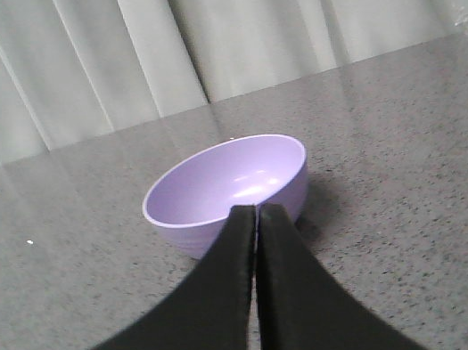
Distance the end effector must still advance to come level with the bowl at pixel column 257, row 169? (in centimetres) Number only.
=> 25.2
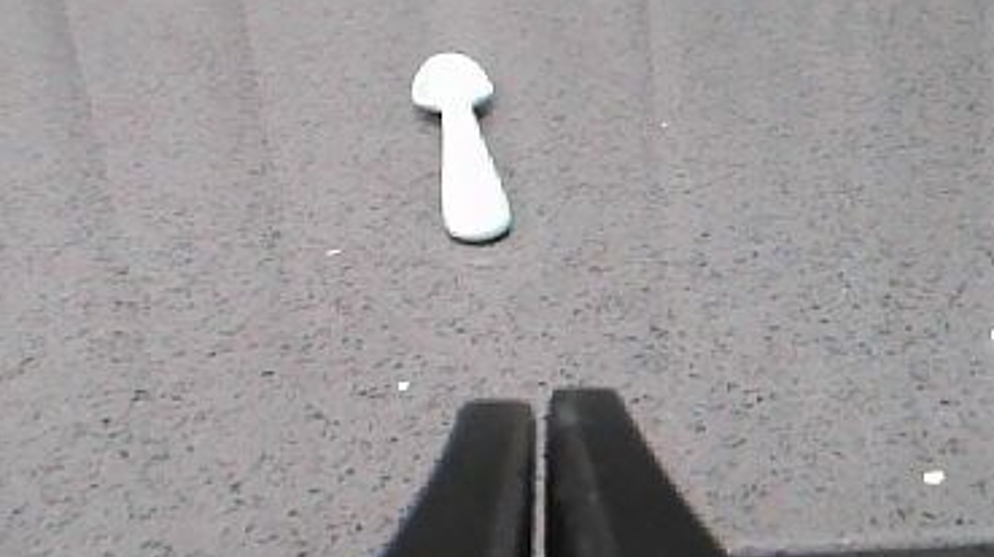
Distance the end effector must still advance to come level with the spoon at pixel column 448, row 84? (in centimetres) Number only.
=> 40.8
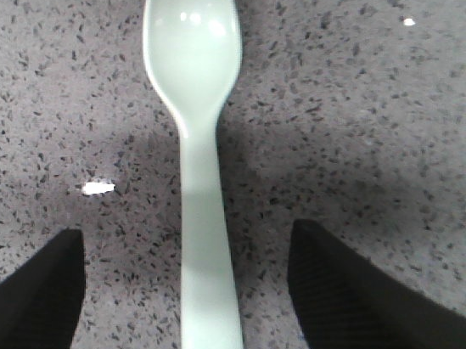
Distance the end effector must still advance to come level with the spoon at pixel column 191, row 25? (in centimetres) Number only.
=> 4.3
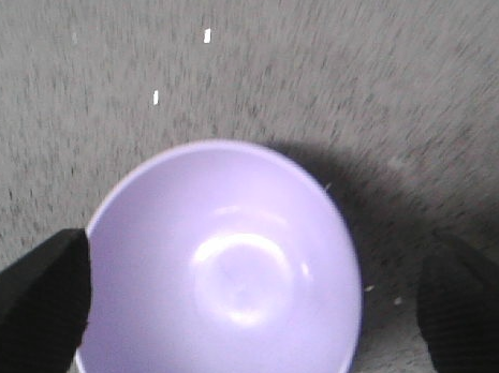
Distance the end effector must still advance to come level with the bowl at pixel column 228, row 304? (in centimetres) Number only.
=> 11.7
